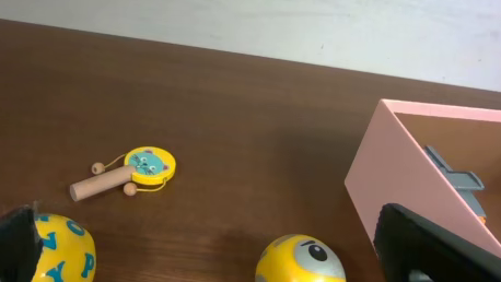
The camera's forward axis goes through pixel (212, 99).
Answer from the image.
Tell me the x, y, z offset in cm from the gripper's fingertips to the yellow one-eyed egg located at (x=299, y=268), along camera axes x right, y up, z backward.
(5.4, -6.9, -12.0)

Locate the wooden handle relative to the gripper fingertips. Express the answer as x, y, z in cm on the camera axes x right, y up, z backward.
(-9.7, -4.0, -21.2)

